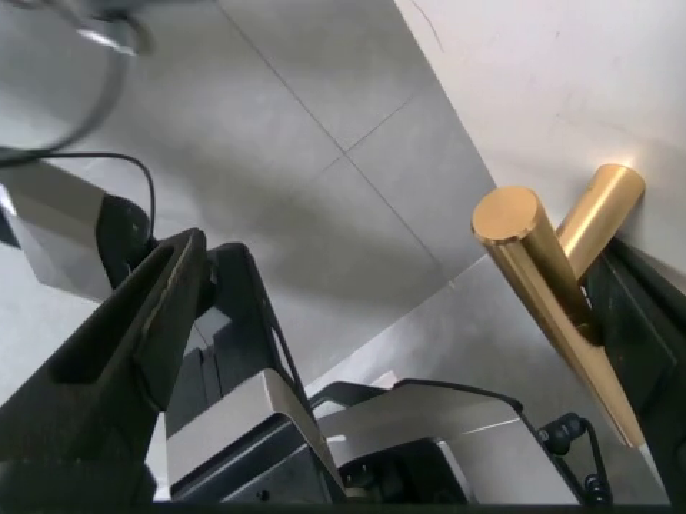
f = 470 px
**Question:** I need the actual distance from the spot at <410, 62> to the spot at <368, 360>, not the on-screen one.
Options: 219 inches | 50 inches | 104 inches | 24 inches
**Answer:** 24 inches

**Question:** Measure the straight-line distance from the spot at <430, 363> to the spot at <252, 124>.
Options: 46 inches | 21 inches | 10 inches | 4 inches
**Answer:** 21 inches

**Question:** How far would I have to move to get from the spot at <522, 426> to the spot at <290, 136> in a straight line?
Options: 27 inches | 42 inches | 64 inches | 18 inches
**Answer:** 18 inches

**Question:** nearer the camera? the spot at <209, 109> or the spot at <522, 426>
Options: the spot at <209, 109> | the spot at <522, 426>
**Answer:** the spot at <522, 426>

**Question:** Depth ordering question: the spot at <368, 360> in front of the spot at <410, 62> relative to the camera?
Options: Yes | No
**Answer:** No

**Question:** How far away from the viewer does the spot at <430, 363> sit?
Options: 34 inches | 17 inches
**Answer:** 34 inches

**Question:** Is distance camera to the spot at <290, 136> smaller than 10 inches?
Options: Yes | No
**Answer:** No

